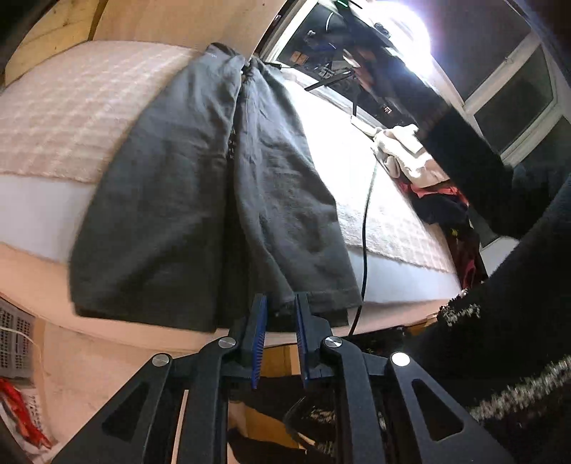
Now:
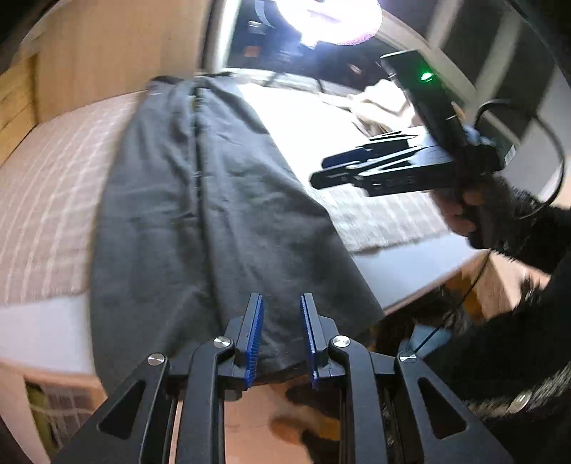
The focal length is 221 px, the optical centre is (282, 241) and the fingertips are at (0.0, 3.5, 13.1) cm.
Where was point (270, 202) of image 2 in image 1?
[289, 175]
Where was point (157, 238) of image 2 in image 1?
[182, 163]
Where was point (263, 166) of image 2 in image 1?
[291, 146]
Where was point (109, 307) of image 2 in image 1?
[113, 201]
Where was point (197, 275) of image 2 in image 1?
[209, 205]
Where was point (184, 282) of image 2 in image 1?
[195, 206]
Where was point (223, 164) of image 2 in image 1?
[257, 131]
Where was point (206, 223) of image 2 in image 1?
[237, 166]
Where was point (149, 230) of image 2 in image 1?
[177, 154]
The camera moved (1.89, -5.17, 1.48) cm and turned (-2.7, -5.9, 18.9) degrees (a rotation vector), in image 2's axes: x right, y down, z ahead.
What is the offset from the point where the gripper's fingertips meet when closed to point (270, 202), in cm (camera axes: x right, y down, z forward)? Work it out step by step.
In image 1: (289, 175)
Lens distortion: small
Corrected for the turn = (289, 175) rotated by (2.7, 5.9, -18.9) degrees = (288, 161)
Disparity in y = 161 - 202 = -41 px
Pixels from centre = 161 - 241 = -80 px
Depth = (focal length * move down - pixels from centre * move ahead) / disparity = (221 * (-5.17) - (-80) * 1.48) / (-41) = (-1142.57 - (-118.4)) / (-41) = -1024.17 / (-41) = 25.0 cm
Right of the camera = (x - centre x) * depth / focal length = (270 - 282) * 25.0 / 221 = -1.4 cm
Down from the camera = (y - centre y) * depth / focal length = (202 - 241) * 25.0 / 221 = -4.4 cm
From the fingertips = (right, down, depth) - fingertips = (-1.4, -4.4, 25.0) - (0.0, 3.5, 13.1) = (-1.4, -7.9, 11.9) cm
Is that point where the fingertips would close? no
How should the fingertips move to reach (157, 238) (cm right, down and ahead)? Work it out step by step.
In image 1: (182, 163)
Lens distortion: too large to triangulate
Estimated depth ≈ 19.1 cm
Right of the camera ≈ -12.2 cm
Down from the camera ≈ -0.4 cm
From the fingertips = (right, down, depth) - fingertips = (-12.2, -0.4, 19.1) - (0.0, 3.5, 13.1) = (-12.2, -3.9, 6.0) cm
Is that point where the fingertips would close? no
